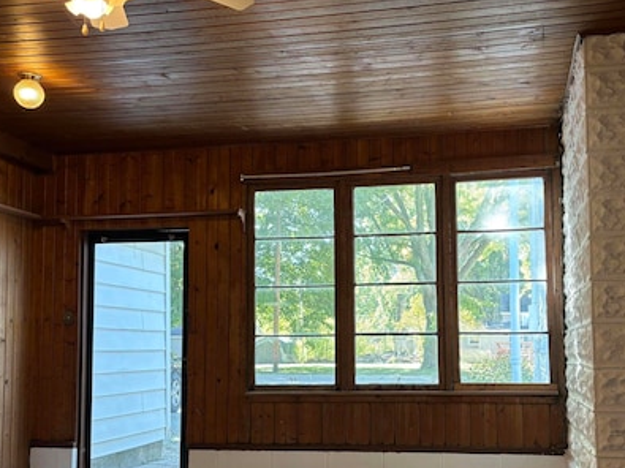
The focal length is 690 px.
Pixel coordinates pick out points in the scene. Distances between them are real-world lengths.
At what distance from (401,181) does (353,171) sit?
37 centimetres

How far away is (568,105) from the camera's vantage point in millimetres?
4305

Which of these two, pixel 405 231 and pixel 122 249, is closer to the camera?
pixel 405 231

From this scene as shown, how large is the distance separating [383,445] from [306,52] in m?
2.80

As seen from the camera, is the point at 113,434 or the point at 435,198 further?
the point at 113,434

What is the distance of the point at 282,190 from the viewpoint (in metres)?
5.50

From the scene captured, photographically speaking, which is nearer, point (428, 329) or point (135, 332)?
point (428, 329)

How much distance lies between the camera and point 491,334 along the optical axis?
4.87 m

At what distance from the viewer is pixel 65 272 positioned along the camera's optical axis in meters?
5.87

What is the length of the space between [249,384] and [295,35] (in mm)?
2738

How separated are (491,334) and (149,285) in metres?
3.50

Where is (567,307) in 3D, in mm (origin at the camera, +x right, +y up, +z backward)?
(1751, -502, -4567)

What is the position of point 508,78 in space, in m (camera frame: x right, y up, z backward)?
(1.20, 0.95, -4.18)

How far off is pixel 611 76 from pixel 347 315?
256 cm

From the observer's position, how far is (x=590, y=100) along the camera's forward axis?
11.5 ft

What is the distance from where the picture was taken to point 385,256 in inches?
205

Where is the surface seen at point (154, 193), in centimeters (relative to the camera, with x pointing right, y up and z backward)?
(-126, 31, -575)

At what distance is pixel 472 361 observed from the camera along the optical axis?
16.0ft

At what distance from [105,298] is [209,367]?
1.31 meters

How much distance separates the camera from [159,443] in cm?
694

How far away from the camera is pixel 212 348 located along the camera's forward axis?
5432 mm
